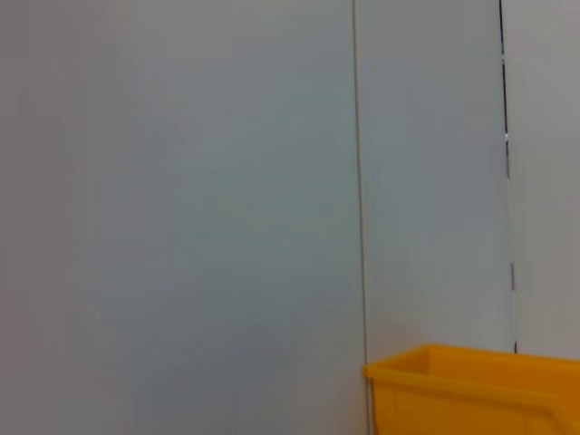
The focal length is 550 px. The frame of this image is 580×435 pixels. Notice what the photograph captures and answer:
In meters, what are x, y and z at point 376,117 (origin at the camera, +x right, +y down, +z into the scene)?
(0.102, -0.112, 0.604)

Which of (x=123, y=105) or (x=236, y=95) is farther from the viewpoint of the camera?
(x=236, y=95)

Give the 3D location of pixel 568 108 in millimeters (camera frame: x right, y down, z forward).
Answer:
(420, -165, 823)

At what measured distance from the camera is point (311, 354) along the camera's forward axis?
1.665 feet

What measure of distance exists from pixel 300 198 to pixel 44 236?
236 mm

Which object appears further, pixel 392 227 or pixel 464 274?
pixel 464 274

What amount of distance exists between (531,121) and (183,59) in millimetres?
636

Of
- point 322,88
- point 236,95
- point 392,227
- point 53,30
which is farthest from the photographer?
point 392,227

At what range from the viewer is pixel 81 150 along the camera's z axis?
350 mm

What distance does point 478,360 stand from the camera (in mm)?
611

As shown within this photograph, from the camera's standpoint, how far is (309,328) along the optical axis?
507mm

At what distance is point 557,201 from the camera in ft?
2.74

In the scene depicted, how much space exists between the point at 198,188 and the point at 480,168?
52.6 cm

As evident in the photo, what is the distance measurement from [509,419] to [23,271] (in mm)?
395

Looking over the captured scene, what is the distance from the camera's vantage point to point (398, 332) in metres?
0.62

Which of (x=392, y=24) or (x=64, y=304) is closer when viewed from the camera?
(x=64, y=304)

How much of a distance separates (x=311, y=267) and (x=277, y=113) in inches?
5.67

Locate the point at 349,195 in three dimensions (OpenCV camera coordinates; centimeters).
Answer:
(6.7, -2.5, 56.2)

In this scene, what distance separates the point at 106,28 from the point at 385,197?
0.35 metres

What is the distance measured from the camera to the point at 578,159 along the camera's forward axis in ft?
2.68

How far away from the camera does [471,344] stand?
2.493ft

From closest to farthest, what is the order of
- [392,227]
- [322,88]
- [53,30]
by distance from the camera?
[53,30] < [322,88] < [392,227]

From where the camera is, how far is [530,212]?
85.8cm
